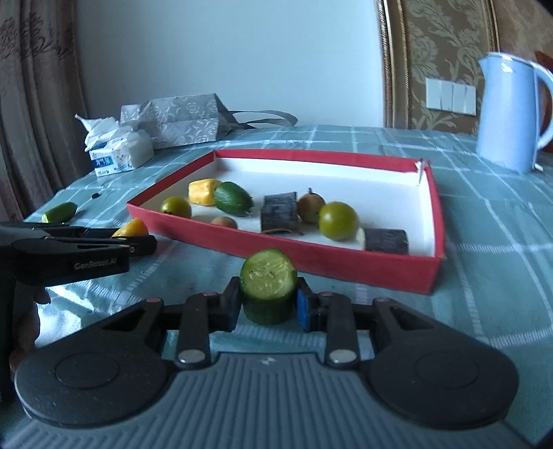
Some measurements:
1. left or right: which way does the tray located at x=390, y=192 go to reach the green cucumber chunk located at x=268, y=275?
Left
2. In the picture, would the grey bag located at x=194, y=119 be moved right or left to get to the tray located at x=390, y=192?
Right
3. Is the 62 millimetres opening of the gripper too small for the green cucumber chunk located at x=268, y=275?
No
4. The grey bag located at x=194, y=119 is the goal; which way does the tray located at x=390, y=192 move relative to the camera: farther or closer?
Farther
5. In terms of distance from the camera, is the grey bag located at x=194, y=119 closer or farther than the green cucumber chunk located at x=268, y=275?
Farther
